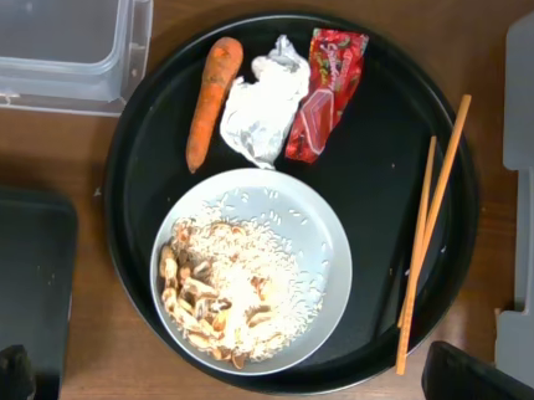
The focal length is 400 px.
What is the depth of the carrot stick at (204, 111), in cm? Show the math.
Real size ≈ 11.9 cm
Edges: (186, 159), (233, 37)
Apparent size = √((233 - 186)² + (159 - 37)²) = 131 px
Depth = focal length · real size / apparent size = 400 · 11.9 / 131 = 36.3 cm
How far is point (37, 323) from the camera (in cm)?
35.9
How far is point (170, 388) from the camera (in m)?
0.376
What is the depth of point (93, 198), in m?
0.374
